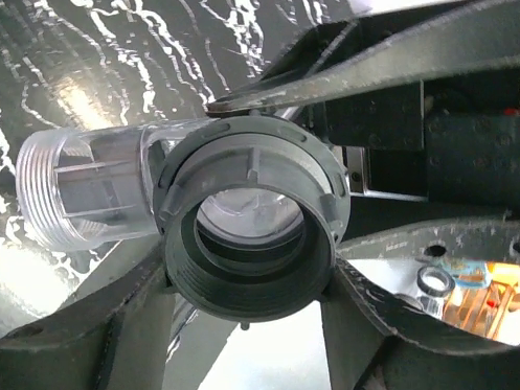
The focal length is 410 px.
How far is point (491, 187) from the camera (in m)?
0.170
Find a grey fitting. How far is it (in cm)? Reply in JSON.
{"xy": [248, 279], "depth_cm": 14.0}
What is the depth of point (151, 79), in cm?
38.8
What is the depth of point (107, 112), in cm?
35.3
